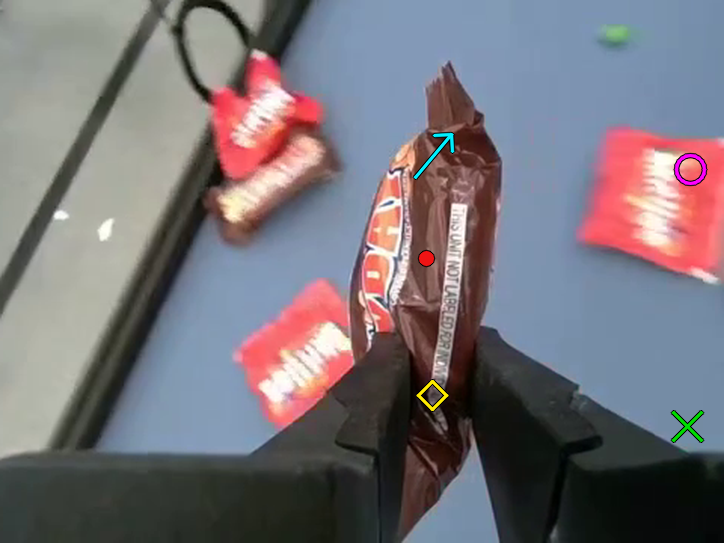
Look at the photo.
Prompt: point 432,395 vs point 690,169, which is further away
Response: Point 690,169

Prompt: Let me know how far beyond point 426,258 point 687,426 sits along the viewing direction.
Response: Roughly 14.8 cm

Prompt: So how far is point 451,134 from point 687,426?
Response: Roughly 23.7 cm

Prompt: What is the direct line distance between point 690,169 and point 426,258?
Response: Roughly 25.8 cm

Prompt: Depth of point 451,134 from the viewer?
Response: Roughly 10.0 cm

